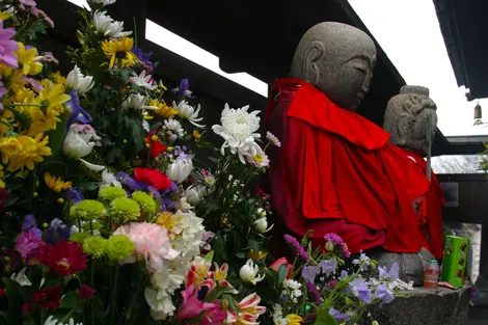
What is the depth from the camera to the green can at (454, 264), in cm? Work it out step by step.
Opposite edges: (458, 236), (452, 285)
Actual span parallel to the image plane ≈ 23.8 cm
Apparent span = sqrt((458 - 452)^2 + (285 - 236)^2) = 49 px
Focal length ≈ 540 px
Depth = focal length * actual span / apparent span = 540 * 23.8 / 49 = 262.3 cm
